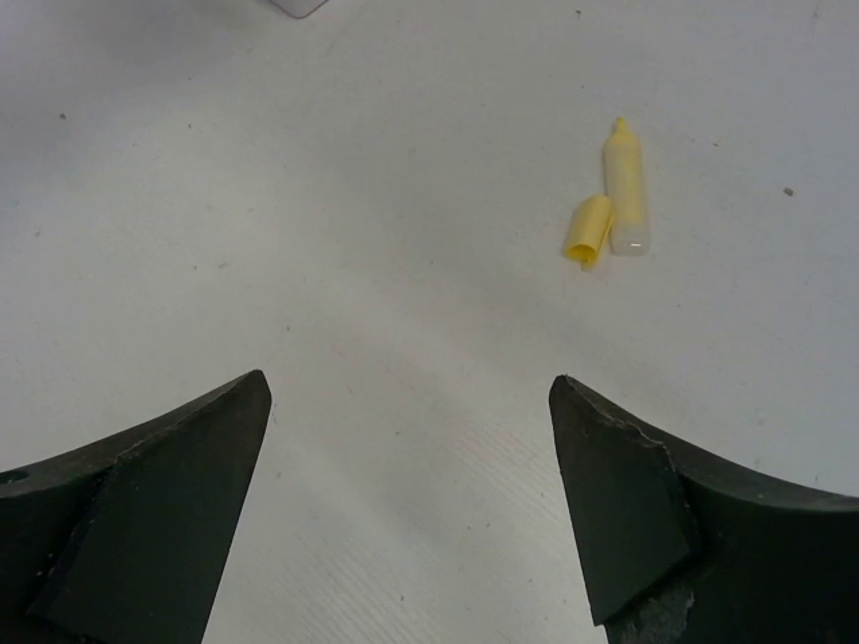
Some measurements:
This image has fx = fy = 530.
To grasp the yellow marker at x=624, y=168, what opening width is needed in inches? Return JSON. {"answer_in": 0.9}
